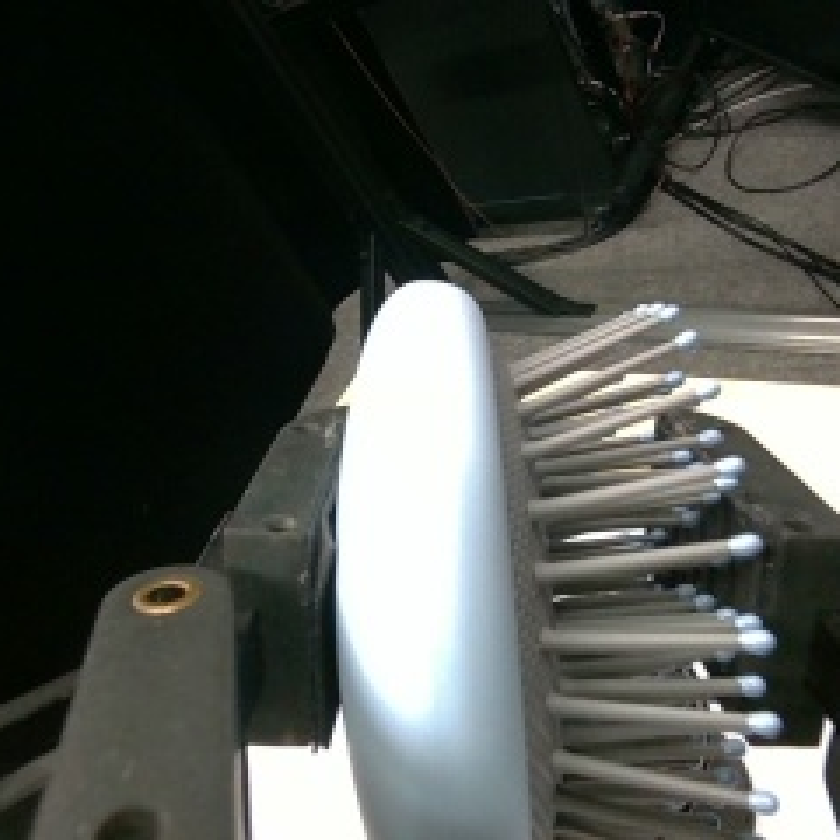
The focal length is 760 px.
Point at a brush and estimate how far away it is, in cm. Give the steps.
Position in the image: (554, 715)
Opposite edges: (341, 560), (757, 560)
Size in pixels = 757 − 341 = 416 px
True size ≈ 4.2 cm
Distance from the camera = focal length × true size / size in pixels = 760 × 4.2 / 416 = 7.7 cm
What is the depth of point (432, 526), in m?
0.07
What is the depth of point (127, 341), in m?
1.27
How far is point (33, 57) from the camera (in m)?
1.08
